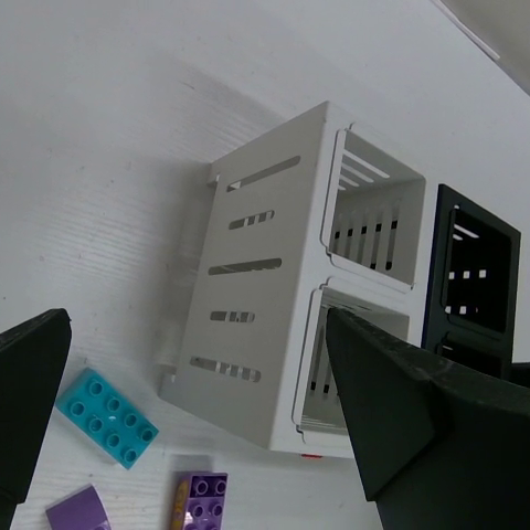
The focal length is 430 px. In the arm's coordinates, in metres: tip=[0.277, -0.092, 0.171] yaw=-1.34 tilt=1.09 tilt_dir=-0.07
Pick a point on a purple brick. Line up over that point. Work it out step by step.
Purple brick: pixel (198, 510)
Where the gripper would land: (83, 322)
Offset right in the image ~ 0.080 m
Offset up in the image ~ -0.133 m
Image right, in the arm's axes = (cos(yaw), sin(yaw)) = (cos(-1.34), sin(-1.34)) = (0.229, -0.973)
Image up, in the arm's axes = (-sin(yaw), cos(yaw)) = (0.973, 0.229)
Move = offset right * image right + offset up * image up = 0.080 * (0.229, -0.973) + (-0.133) * (0.973, 0.229) = (-0.111, -0.108) m
New position = tip + move = (0.277, -0.092) + (-0.111, -0.108) = (0.166, -0.200) m
Length of the move = sqrt((-0.111)**2 + (-0.108)**2) = 0.155 m
Lined up to begin with (within 0.02 m)? 0.155 >= 0.02, so no
